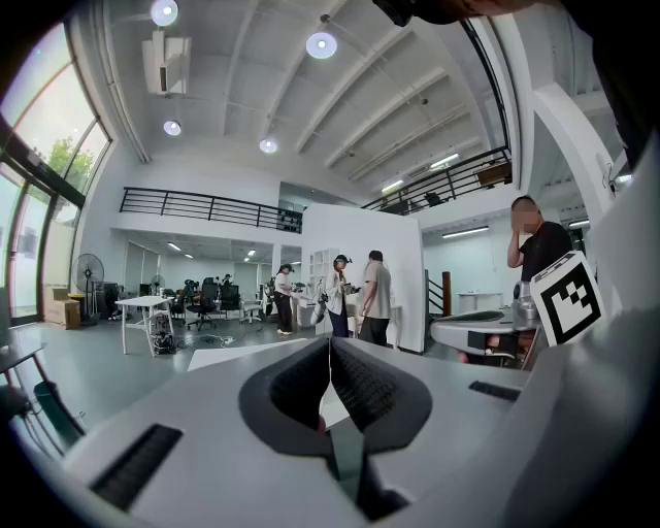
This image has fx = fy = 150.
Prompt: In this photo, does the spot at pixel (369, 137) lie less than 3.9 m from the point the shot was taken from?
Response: No.

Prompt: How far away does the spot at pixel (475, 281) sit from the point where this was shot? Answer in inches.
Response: 148.6 in.

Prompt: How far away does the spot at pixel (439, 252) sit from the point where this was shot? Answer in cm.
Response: 476.3 cm.

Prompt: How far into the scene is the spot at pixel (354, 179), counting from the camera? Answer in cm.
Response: 843.1 cm.

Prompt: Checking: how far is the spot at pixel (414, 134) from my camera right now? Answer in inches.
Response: 205.6 in.

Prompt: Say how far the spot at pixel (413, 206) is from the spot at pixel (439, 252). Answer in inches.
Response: 71.8 in.

